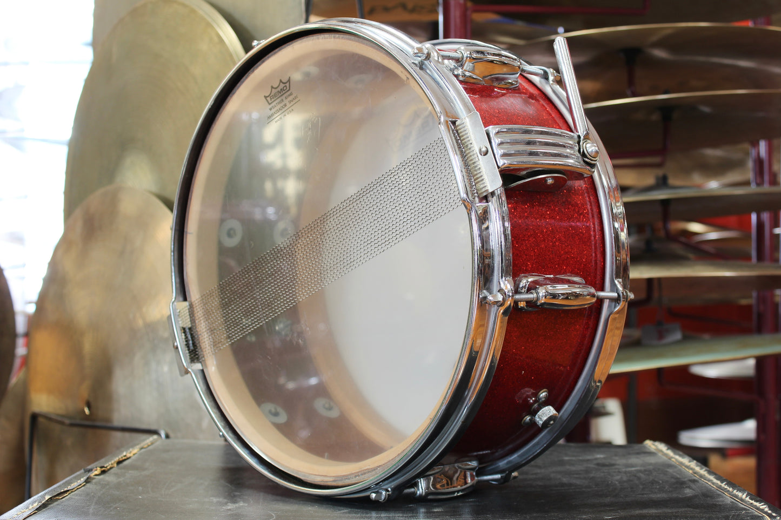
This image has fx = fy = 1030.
Q: distance between the chrome drum hoop near 484,261 and pixel 600,291?
Answer:
It comes to 121 mm.
How far are the glitter finish shell near 536,251 and the snare drum near 394,262 from each other?
Answer:
It comes to 133 mm.
Looking at this photo, what's the depth of the snare drum?
Answer:
It's 850 mm away.
How far apart, point to point, are pixel 495,216 and pixel 191,249?
Answer:
That's roughly 381 mm.
From the camera, how far is the chrome drum hoop near 484,261?
Answer:
The chrome drum hoop near 484,261 sits about 738 mm away.
Depth estimate for pixel 600,291, please.
Answer:
Roughly 807 mm.
